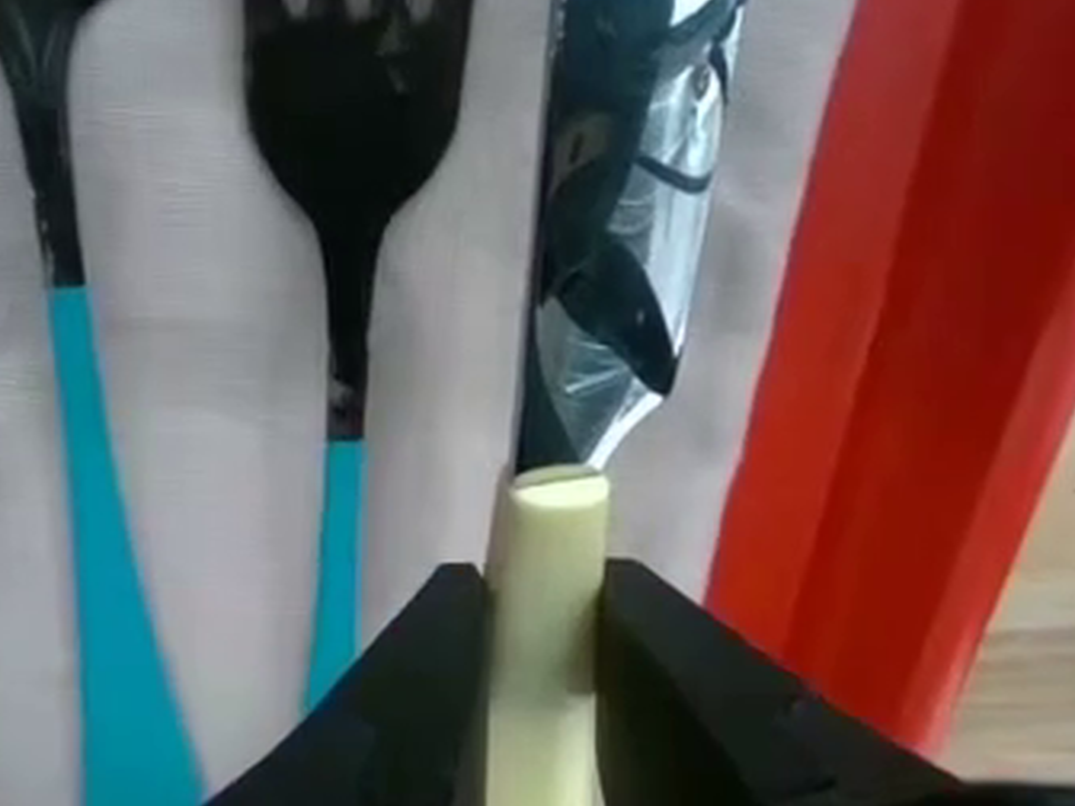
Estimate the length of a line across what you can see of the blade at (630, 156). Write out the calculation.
Actual size: about 2.2 cm
Edges: (545, 146), (714, 166)
Size in pixels = sqrt((714 - 545)^2 + (166 - 146)^2) = 170 px
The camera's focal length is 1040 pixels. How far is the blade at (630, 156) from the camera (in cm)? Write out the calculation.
Distance from the camera = focal length * actual size / size in pixels = 1040 * 2.2 / 170 = 13.5 cm
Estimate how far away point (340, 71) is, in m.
0.125
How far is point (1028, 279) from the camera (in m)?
0.140
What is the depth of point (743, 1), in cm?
12.4
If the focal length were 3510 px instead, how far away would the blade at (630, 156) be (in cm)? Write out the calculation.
Distance from the camera = focal length * actual size / size in pixels = 3510 * 2.2 / 170 = 45.4 cm
